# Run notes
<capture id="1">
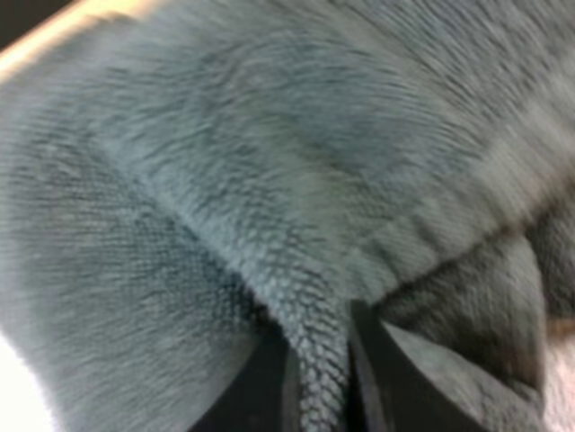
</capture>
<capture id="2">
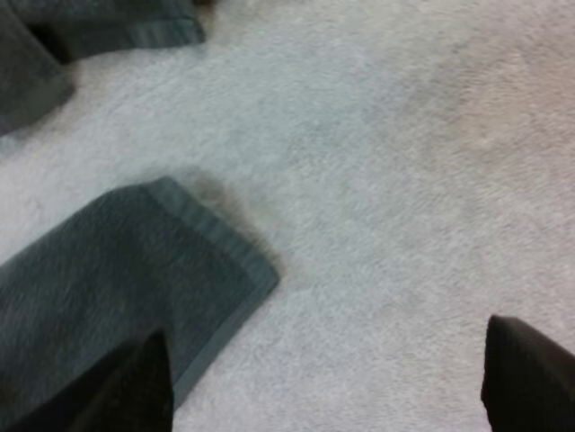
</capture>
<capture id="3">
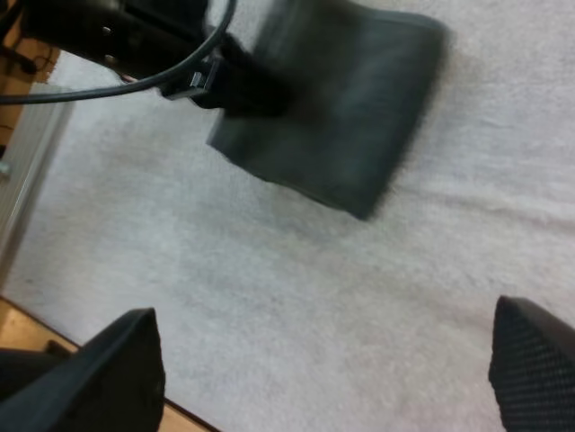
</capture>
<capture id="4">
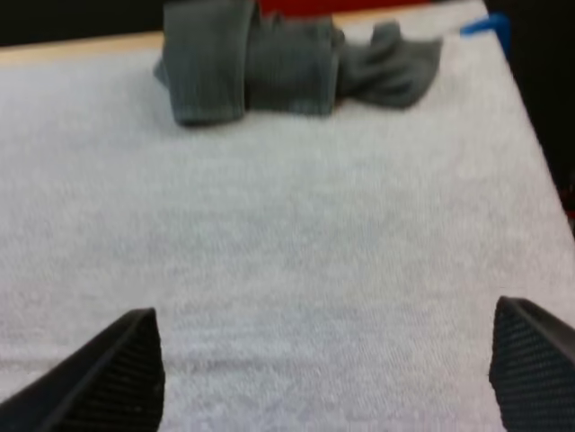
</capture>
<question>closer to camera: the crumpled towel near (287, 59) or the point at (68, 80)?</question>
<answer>the crumpled towel near (287, 59)</answer>
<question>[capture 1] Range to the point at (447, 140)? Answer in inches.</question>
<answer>6.2in</answer>
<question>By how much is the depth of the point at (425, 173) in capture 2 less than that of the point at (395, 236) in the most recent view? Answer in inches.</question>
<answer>6.3in</answer>
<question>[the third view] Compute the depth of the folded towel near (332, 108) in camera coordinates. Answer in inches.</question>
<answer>16.6in</answer>
